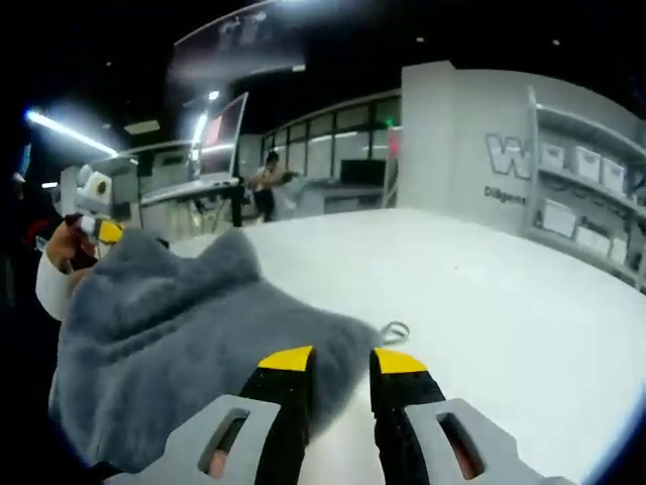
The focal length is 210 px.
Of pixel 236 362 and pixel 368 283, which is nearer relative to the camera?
pixel 236 362

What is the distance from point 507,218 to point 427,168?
122.9 centimetres

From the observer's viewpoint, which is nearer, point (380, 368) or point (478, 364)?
point (380, 368)

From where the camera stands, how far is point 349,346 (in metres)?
0.164

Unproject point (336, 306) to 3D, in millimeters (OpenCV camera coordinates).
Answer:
(1, 64, 235)

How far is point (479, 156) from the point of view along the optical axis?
78.43 inches

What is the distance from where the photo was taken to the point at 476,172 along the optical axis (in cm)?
208.6

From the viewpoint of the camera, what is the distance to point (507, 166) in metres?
1.764

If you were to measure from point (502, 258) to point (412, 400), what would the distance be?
1.668 ft

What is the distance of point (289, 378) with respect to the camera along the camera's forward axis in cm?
7.5

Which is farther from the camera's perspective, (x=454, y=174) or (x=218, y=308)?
(x=454, y=174)

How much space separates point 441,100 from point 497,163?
1094 mm

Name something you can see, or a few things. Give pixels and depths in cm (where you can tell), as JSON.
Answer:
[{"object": "person", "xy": [267, 177]}, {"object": "table", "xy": [505, 313], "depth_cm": 20.7}, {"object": "towel", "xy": [182, 333], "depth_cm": 15.4}]

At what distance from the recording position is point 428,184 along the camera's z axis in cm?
254.5

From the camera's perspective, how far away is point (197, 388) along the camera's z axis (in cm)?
10.8

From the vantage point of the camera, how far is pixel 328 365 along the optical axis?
14.6cm

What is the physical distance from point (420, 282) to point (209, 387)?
289 mm

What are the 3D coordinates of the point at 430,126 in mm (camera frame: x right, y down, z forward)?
(1242, -1624, 2275)
